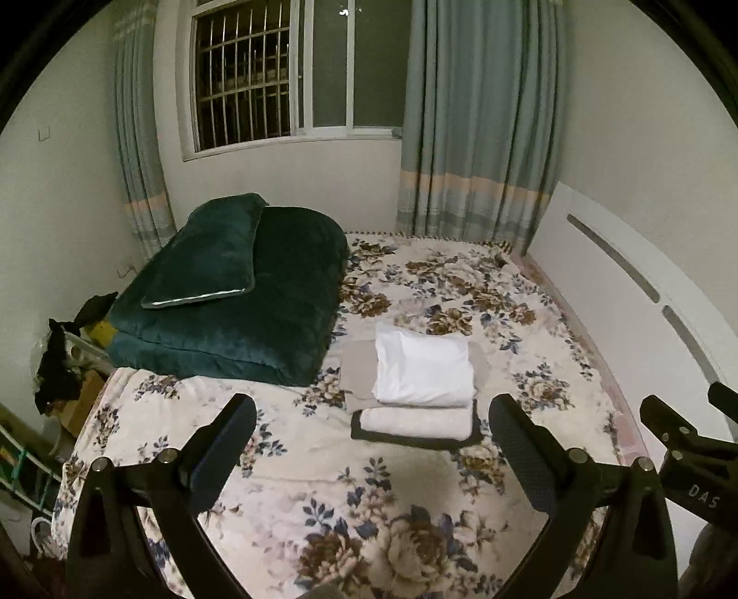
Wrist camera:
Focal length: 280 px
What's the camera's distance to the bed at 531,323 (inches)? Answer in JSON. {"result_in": 37.1}
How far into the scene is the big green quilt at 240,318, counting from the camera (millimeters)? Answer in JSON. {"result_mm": 719}
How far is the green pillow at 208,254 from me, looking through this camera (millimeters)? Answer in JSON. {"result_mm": 787}
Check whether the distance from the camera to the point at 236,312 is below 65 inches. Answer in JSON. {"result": true}
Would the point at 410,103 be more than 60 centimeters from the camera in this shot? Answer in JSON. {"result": true}
